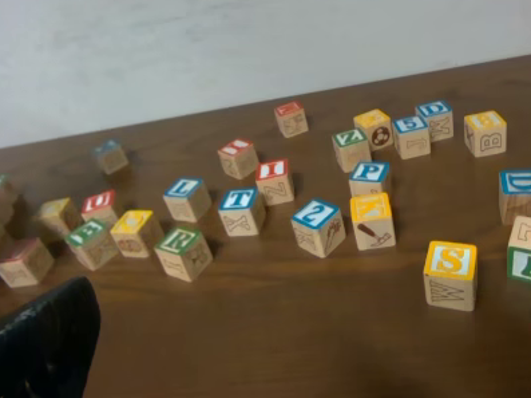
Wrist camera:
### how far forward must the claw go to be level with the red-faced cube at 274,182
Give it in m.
0.284 metres

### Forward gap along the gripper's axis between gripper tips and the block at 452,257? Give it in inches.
6.1 inches

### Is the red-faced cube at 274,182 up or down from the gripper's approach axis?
Down

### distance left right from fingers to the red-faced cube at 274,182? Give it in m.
0.035 metres left

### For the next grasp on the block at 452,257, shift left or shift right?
Right

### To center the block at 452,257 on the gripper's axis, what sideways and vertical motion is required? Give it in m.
0.090 metres right, then 0.104 metres down

